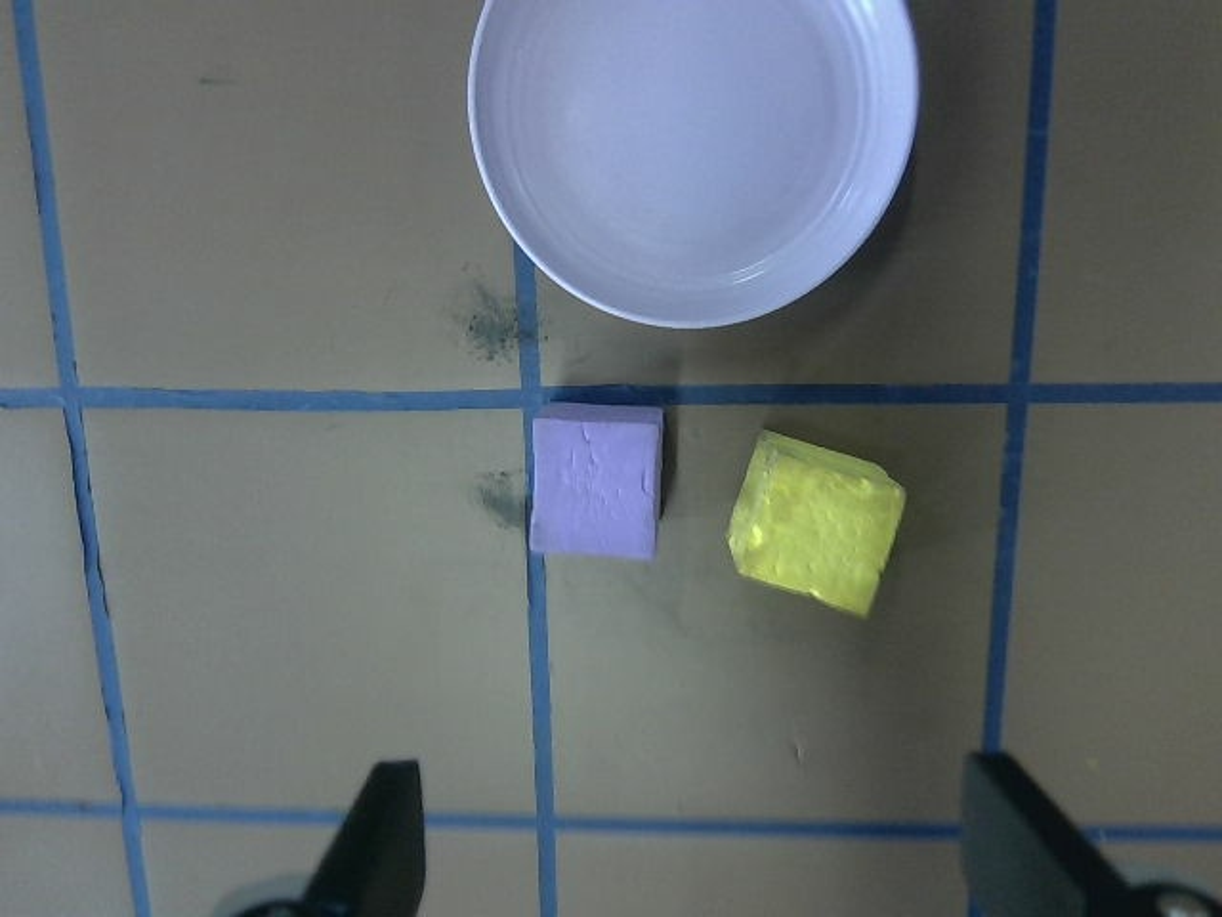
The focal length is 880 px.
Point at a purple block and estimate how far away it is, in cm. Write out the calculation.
Pixel: (596, 449)
Endpoints: (535, 479), (657, 483)
Size in the image = sqrt((657 - 535)^2 + (483 - 479)^2) = 122 px
True size: about 5.4 cm
Distance = focal length * true size / size in the image = 880 * 5.4 / 122 = 39.0 cm
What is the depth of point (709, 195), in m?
0.420
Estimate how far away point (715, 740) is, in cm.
48.0
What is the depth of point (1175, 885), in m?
0.482
